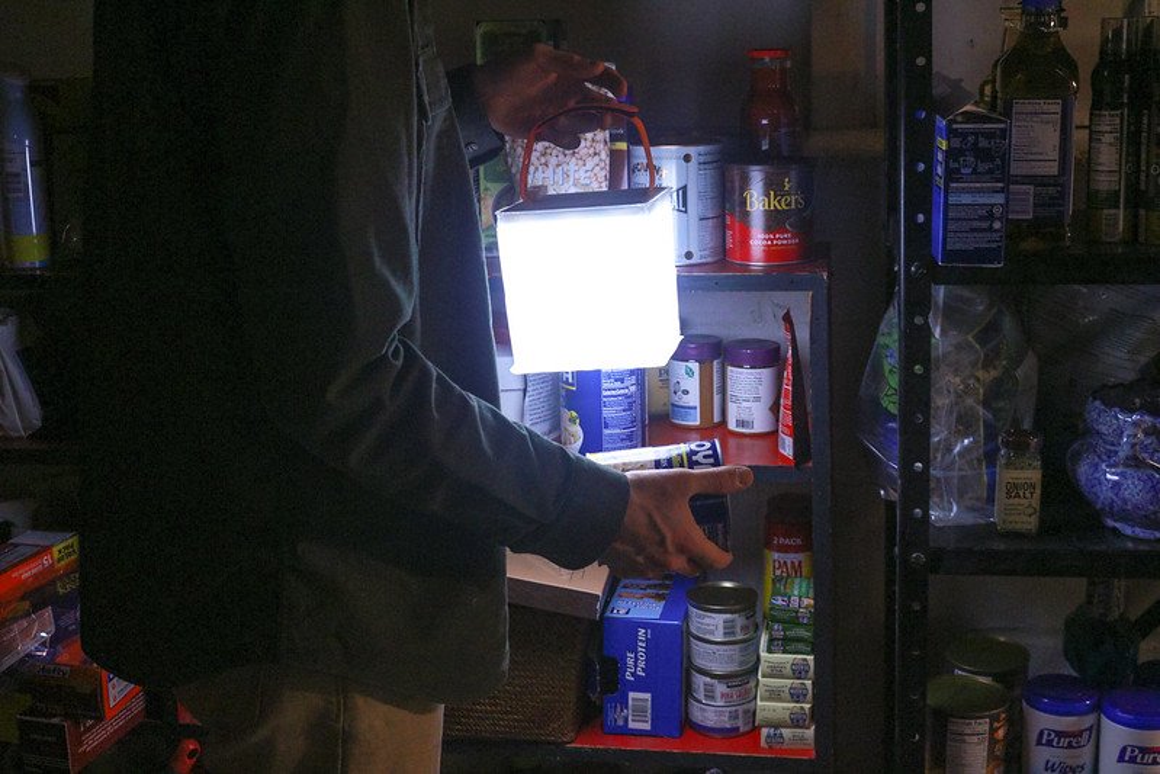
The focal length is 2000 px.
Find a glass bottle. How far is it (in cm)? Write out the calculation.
Pixel: (1111, 138)
Opposite edges: (1108, 240), (1114, 19)
Size in pixels = √((1114 − 1108)² + (240 − 19)²) = 221 px
True size ≈ 23.3 cm
Distance = focal length × true size / size in pixels = 2000 × 23.3 / 221 = 210.9 cm
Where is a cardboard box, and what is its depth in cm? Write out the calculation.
Pixel: (646, 657)
Opposite edges: (643, 735), (651, 581)
Size in pixels = √((651 − 643)² + (735 − 581)²) = 154 px
True size ≈ 18.3 cm
Distance = focal length × true size / size in pixels = 2000 × 18.3 / 154 = 237.7 cm
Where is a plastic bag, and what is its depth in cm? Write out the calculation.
Pixel: (957, 400)
Opposite edges: (931, 519), (974, 286)
Size in pixels = √((974 − 931)² + (519 − 286)²) = 237 px
True size ≈ 26.2 cm
Distance = focal length × true size / size in pixels = 2000 × 26.2 / 237 = 221.1 cm
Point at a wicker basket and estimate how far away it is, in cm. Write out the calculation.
Pixel: (533, 684)
Opposite edges: (488, 738), (585, 619)
Size in pixels = √((585 − 488)² + (738 − 619)²) = 154 px
True size ≈ 18.2 cm
Distance = focal length × true size / size in pixels = 2000 × 18.2 / 154 = 236.4 cm
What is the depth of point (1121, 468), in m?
2.134
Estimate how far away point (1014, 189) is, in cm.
209.1
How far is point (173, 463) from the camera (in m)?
1.743
